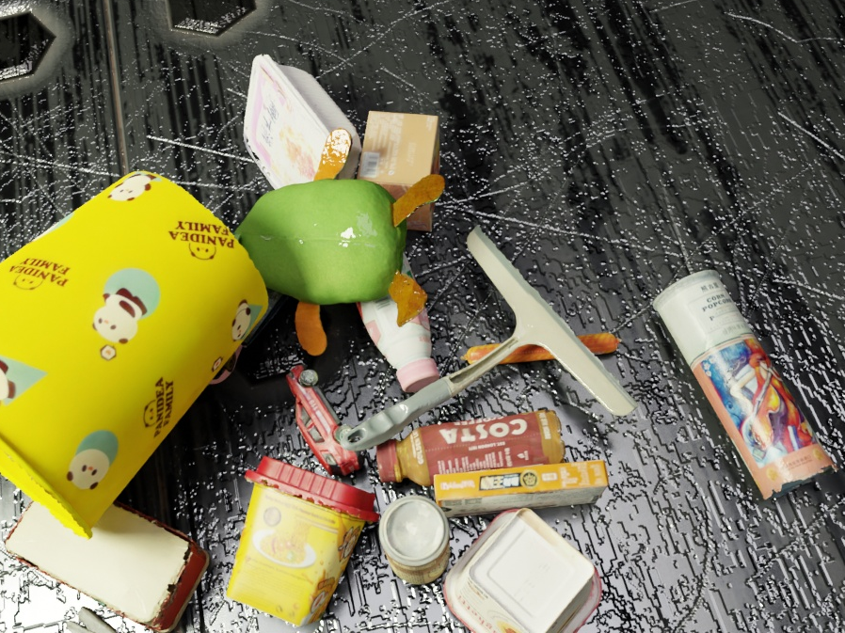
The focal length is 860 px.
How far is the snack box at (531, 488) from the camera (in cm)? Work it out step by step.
Edges: (434, 496), (607, 480)
True size across the view ≈ 15.9 cm
Size in pixels = √((607 - 434)² + (496 - 480)²) = 174 px
Distance = focal length × true size / size in pixels = 860 × 15.9 / 174 = 78.6 cm
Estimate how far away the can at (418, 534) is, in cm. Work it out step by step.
Edges: (415, 495), (415, 585)
True size across the view ≈ 7.9 cm
Size in pixels = 585 - 495 = 90 px
Distance = focal length × true size / size in pixels = 860 × 7.9 / 90 = 75.5 cm
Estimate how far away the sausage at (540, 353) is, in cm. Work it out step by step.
Edges: (462, 357), (619, 342)
True size across the view ≈ 16.1 cm
Size in pixels = √((619 - 462)² + (357 - 342)²) = 158 px
Distance = focal length × true size / size in pixels = 860 × 16.1 / 158 = 87.6 cm
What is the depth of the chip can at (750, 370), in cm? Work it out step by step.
Edges: (680, 278), (799, 484)
True size across the view ≈ 22.7 cm
Size in pixels = √((799 - 680)² + (484 - 278)²) = 238 px
Distance = focal length × true size / size in pixels = 860 × 22.7 / 238 = 82.0 cm
